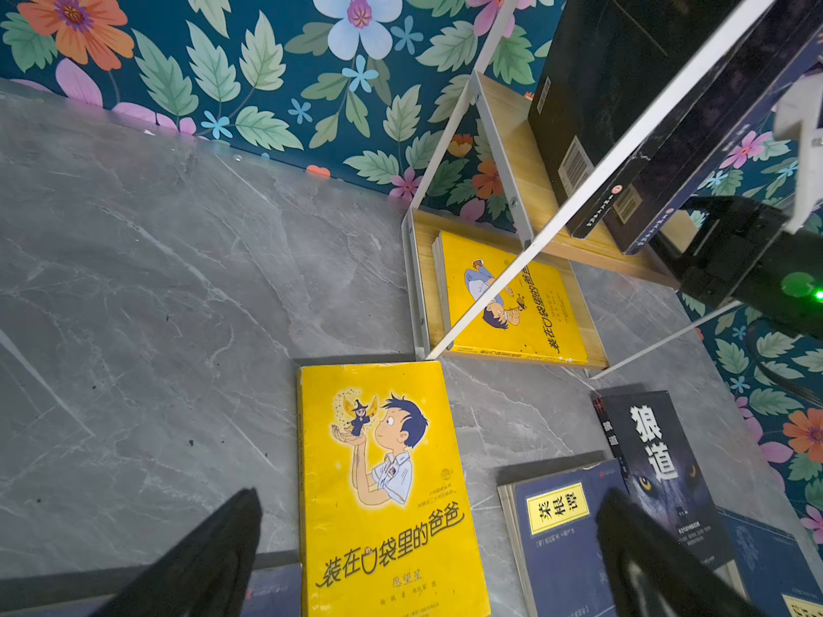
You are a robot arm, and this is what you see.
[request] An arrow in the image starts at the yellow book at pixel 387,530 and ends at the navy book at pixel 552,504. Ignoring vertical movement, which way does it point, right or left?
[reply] right
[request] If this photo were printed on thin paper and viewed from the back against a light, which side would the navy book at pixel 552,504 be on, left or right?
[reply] left
